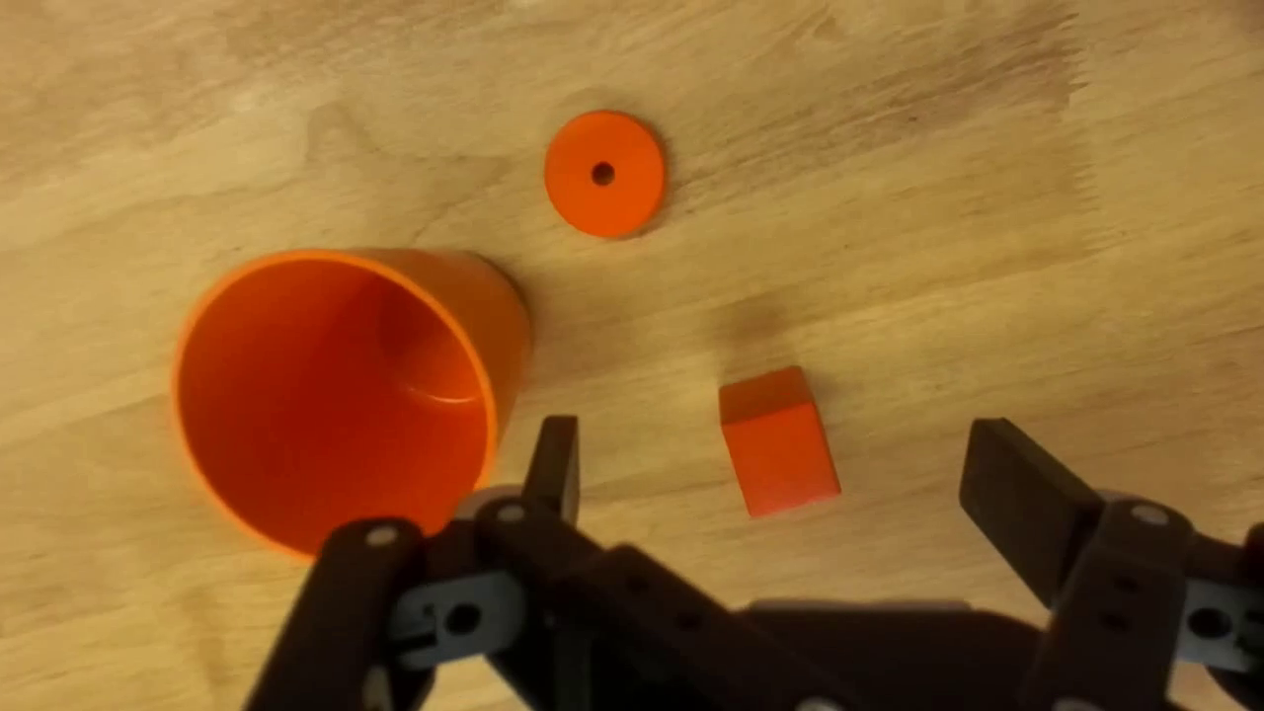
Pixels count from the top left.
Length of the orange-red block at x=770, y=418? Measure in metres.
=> 0.042 metres
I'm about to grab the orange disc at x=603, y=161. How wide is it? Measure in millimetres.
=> 36 millimetres
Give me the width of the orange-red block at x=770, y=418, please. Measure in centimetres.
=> 2.7 centimetres
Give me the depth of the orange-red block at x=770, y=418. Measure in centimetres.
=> 20.7 centimetres
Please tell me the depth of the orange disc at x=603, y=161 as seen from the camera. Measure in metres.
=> 0.216 metres
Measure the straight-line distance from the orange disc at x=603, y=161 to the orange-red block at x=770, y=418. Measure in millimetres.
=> 90 millimetres
